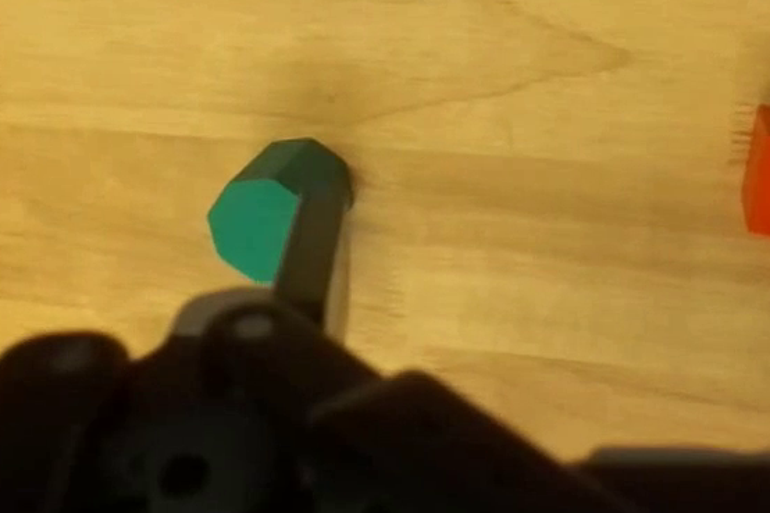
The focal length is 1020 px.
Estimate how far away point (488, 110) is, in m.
0.34
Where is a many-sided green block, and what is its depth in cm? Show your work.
Pixel: (296, 167)
Edge pixels: (223, 260), (330, 152)
Apparent size = √((330 − 223)² + (260 − 152)²) = 152 px
Actual size ≈ 5.1 cm
Depth = focal length × actual size / apparent size = 1020 × 5.1 / 152 = 34.2 cm
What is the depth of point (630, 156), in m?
0.34
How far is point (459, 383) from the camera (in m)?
0.38
